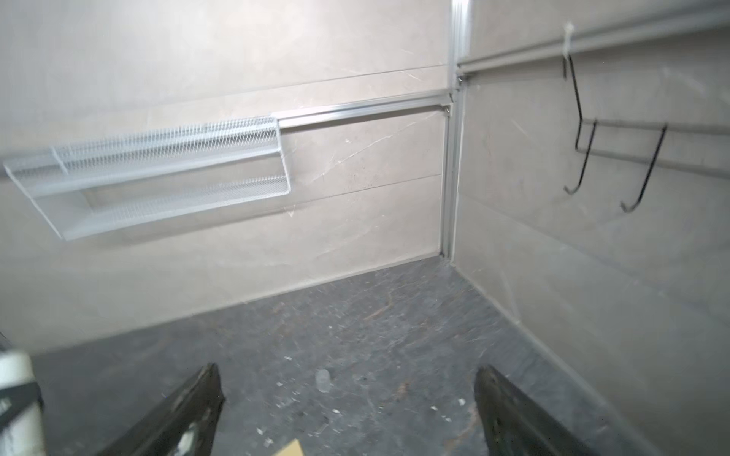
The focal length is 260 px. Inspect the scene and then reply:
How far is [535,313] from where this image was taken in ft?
1.782

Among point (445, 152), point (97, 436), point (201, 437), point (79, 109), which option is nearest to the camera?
point (201, 437)

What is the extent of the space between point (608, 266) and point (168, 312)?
948 millimetres

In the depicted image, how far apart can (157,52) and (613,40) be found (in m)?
0.718

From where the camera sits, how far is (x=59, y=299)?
62.2cm

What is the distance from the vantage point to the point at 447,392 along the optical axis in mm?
432

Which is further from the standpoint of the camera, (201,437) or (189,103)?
(189,103)

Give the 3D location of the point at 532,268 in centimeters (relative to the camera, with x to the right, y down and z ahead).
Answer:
(38.2, 7.7, 53.1)

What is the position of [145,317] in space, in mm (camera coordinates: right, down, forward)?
(-542, 222, 681)

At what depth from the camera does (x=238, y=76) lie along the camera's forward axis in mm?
535

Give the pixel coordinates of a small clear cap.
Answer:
(322, 380)

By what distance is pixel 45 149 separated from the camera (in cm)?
50.7

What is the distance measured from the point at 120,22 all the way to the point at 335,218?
0.552 meters

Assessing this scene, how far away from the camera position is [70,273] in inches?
23.94

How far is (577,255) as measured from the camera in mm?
436

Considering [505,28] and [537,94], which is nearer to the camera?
[537,94]

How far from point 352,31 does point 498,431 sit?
25.85 inches

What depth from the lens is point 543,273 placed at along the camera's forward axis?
0.508m
